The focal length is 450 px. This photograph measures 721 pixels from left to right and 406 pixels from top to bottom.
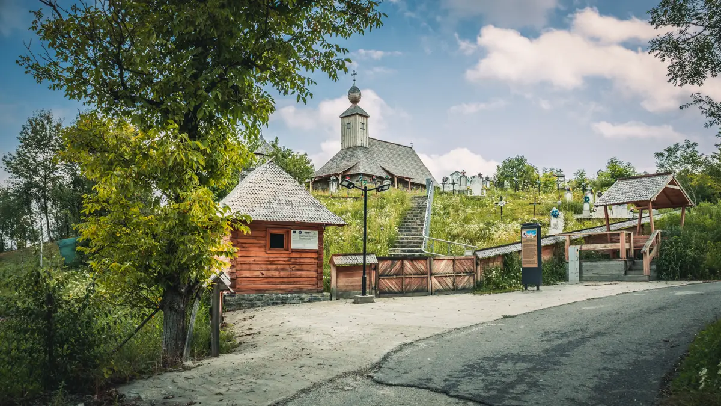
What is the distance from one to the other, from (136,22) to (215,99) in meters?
1.63

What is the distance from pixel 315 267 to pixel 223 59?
9815 millimetres

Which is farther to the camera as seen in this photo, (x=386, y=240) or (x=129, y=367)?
(x=386, y=240)

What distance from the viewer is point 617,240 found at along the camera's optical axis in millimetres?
18688

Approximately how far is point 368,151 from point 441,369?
36826 mm

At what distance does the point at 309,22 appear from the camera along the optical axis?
7871 millimetres

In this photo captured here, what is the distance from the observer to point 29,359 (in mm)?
5504

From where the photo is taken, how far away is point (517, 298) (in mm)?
13508

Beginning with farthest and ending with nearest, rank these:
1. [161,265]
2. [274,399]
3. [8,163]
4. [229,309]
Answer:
[8,163]
[229,309]
[161,265]
[274,399]

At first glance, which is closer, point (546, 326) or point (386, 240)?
point (546, 326)

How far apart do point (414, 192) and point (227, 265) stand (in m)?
24.7

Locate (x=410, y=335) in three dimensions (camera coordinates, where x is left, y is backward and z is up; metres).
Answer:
(-0.96, -8.73, -2.56)

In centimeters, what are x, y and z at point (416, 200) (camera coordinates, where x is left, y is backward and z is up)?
(-346, -2781, 15)

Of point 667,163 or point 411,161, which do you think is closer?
point 667,163

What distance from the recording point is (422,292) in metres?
15.5

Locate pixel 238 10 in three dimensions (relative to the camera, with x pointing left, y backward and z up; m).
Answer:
(1.80, -6.67, 2.84)

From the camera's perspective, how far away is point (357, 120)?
142 feet

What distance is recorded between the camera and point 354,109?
44.5 meters

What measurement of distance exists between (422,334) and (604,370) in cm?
342

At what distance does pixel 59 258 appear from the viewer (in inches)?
247

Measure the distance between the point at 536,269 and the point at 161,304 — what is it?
11.9 m

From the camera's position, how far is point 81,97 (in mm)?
7016

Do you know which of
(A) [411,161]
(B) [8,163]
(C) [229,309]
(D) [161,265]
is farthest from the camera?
(A) [411,161]
